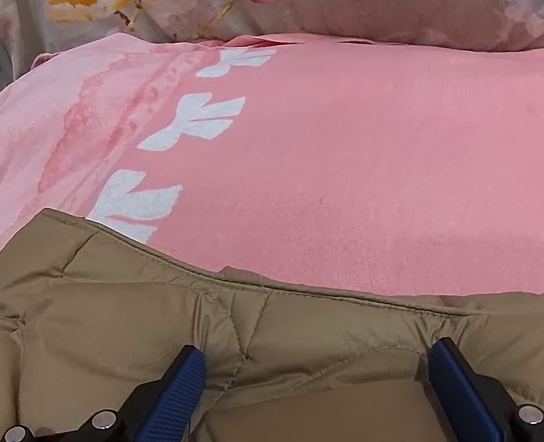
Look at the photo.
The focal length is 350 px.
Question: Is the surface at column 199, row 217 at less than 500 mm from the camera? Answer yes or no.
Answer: Yes.

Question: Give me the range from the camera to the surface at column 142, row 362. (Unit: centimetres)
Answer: It's roughly 10.2 cm from the lens.

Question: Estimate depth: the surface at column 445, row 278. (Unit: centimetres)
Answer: 16.1 cm.

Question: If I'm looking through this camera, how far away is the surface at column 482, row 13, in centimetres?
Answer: 35.5 cm.

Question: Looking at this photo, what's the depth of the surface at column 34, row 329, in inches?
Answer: It's 4.3 in away.

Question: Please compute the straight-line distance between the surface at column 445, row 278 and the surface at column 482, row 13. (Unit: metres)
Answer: My estimate is 0.425 m.

